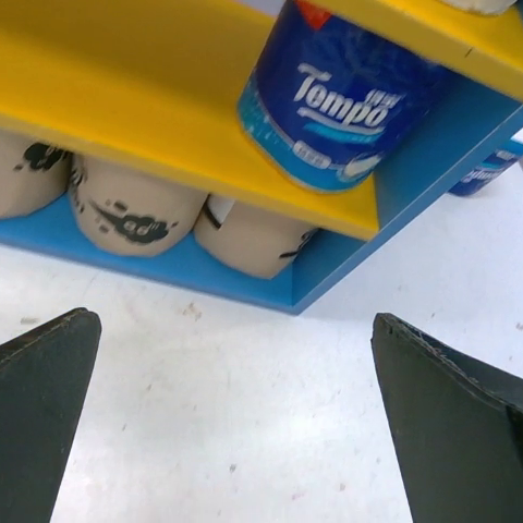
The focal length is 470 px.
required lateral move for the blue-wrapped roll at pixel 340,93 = right
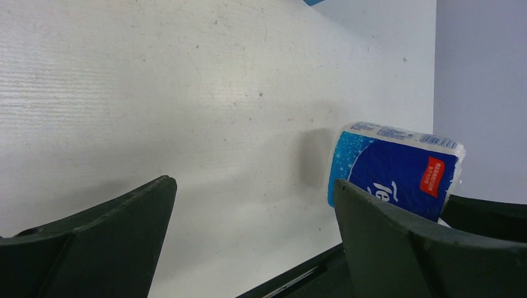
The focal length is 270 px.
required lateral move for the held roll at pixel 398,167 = right
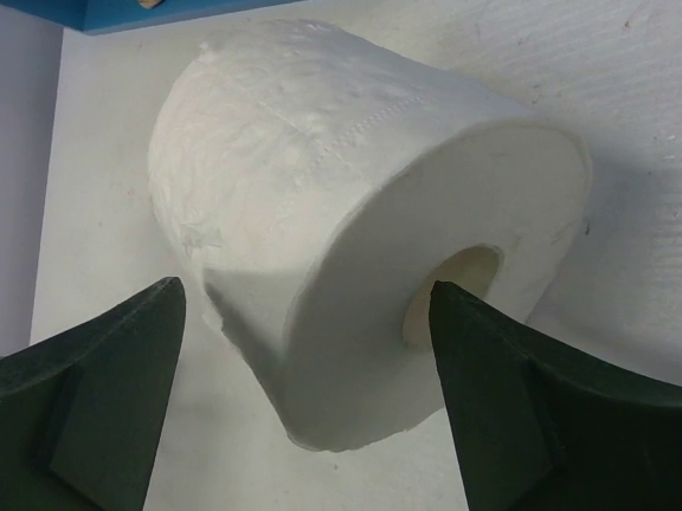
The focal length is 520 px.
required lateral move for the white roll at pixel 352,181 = right
